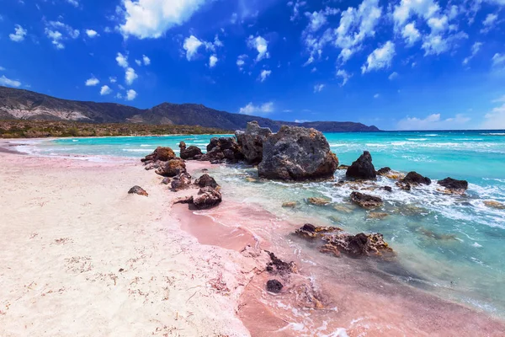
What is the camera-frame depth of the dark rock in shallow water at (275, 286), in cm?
403.9
